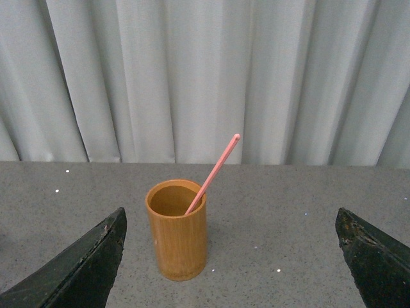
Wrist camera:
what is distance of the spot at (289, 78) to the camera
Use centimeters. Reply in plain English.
54.6 centimeters or so.
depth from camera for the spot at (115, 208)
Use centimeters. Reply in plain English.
Roughly 50.7 centimeters from the viewpoint.
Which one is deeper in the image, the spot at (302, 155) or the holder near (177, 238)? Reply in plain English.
The more distant is the spot at (302, 155).
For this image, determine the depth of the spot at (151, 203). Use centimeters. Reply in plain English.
34.6 centimeters.
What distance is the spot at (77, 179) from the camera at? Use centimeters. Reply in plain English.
It's about 58.6 centimeters away.
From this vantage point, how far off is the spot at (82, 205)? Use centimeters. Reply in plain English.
About 51.6 centimeters.
